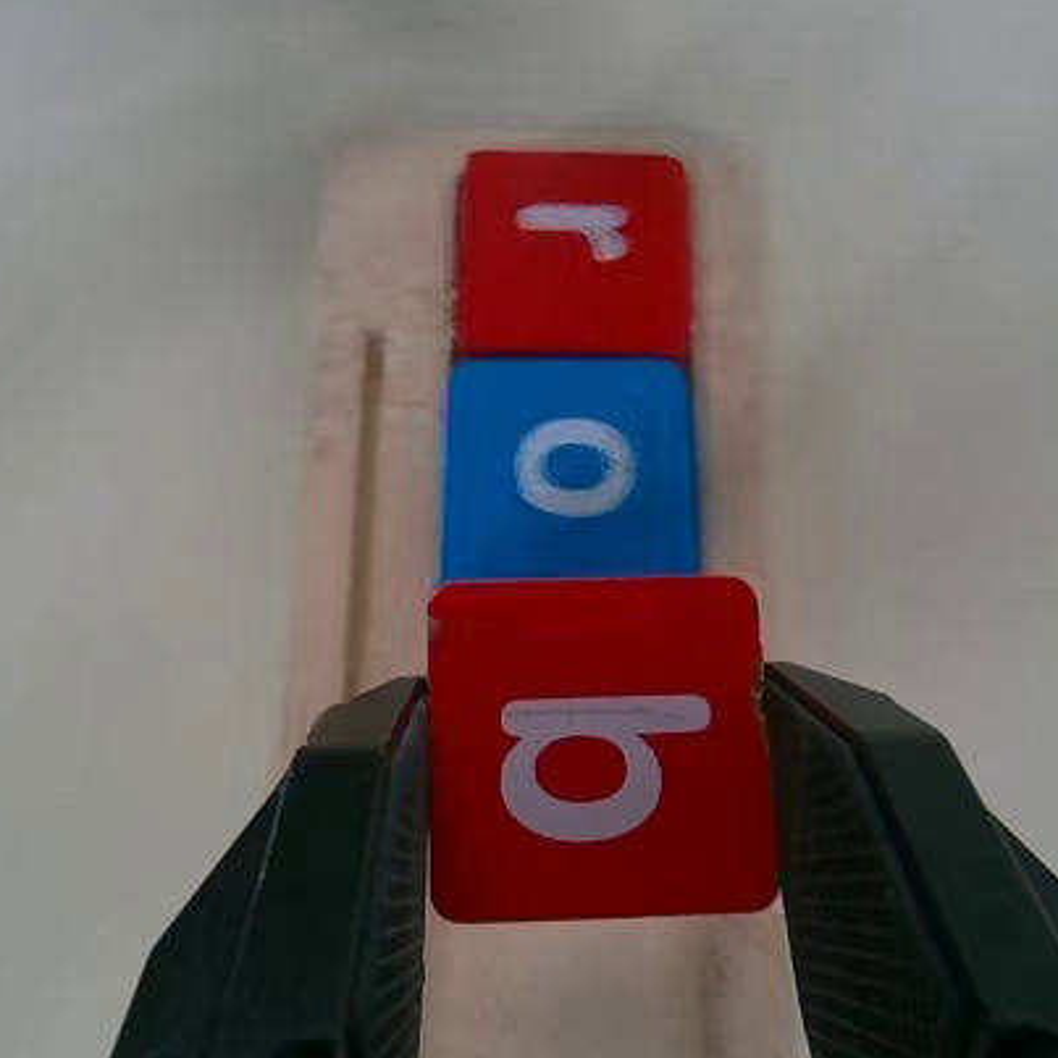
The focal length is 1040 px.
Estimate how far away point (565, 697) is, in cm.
9.7
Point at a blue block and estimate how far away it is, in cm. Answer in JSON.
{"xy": [568, 447], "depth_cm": 12.8}
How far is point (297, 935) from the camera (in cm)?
6.3
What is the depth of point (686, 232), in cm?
13.9
